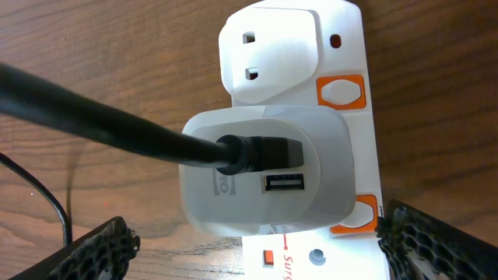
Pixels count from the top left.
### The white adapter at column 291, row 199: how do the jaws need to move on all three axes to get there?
Right 1.5 cm / up 1.8 cm / back 0.3 cm.

